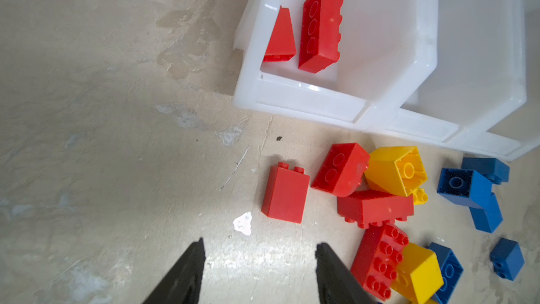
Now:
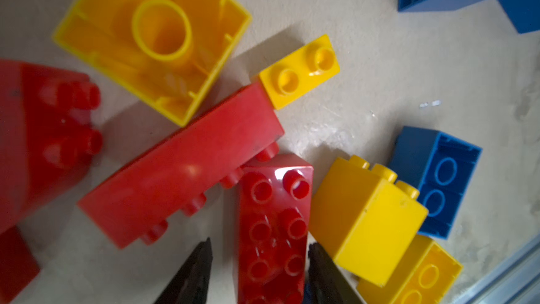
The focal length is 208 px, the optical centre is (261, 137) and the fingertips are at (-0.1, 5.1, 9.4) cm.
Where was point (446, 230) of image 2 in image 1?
out of view
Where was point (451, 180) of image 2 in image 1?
[450, 276]
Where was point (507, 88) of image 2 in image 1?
[470, 252]
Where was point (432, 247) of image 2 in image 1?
out of view
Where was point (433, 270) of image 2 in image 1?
out of view
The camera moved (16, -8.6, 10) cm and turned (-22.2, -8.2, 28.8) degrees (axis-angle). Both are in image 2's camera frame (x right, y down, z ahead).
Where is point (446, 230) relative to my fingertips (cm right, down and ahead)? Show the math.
Match in image 1: out of view, so can't triangulate
Depth by eye: about 10.9 cm
Right of the camera: about 9.8 cm
Down from the camera: about 4.6 cm
From the fingertips = (right, down, depth) - fingertips = (9.8, 4.6, 10.9) - (-0.1, 5.1, 9.4) = (9.9, -0.5, 1.5) cm
Between the fingers? no
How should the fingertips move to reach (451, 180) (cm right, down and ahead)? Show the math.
Match in image 1: (450, 276)
Lens distortion: small, but non-square pixels can throw off triangulation
Depth by eye: about 10.3 cm
Right of the camera = (x - centre x) * depth / focal length = (451 - 261) * 10.3 / 208 = 9.4 cm
Down from the camera = (y - centre y) * depth / focal length = (180 - 137) * 10.3 / 208 = 2.1 cm
From the fingertips = (right, down, depth) - fingertips = (9.4, 2.1, 10.3) - (-0.1, 5.1, 9.4) = (9.5, -3.0, 0.9) cm
Between the fingers? no
